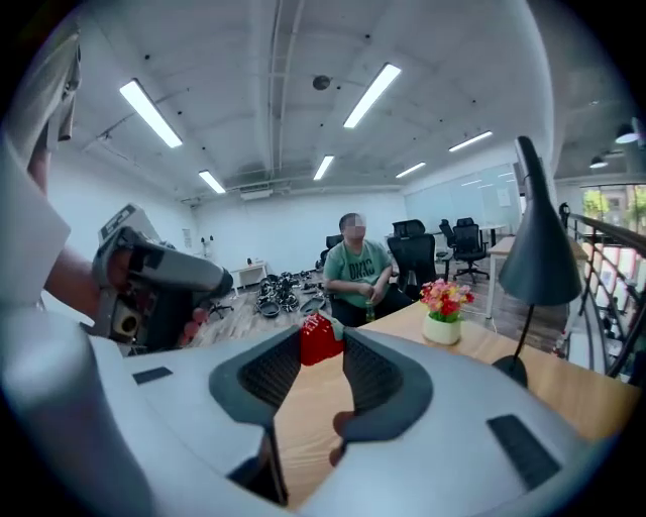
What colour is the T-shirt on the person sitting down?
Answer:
The T-shirt is green.
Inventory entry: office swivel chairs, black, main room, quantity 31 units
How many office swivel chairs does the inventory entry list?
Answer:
31 units
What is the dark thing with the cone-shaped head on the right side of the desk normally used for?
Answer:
Lighting up a desk
Estimate how far from the lens the spot @ 320,340 is.
Answer:
10 cm
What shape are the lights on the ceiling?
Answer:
They are long, thin rectangles.
